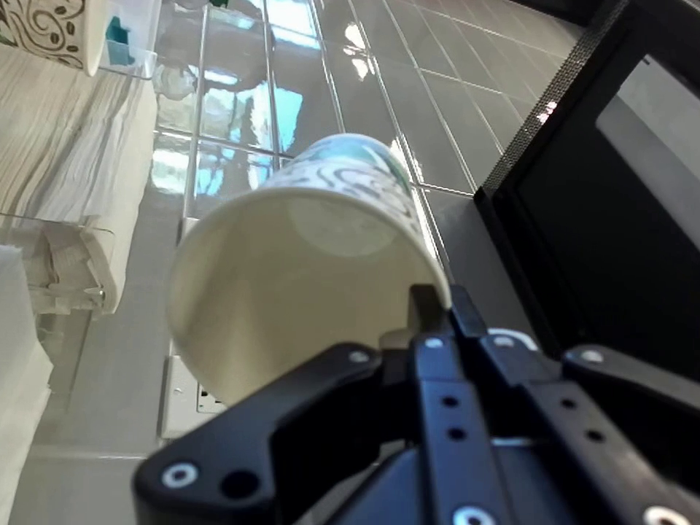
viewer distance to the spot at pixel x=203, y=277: 18 centimetres
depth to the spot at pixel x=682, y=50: 51 centimetres
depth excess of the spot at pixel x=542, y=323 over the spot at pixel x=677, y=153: 13 centimetres
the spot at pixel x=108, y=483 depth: 36 centimetres
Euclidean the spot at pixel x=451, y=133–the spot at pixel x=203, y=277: 85 centimetres
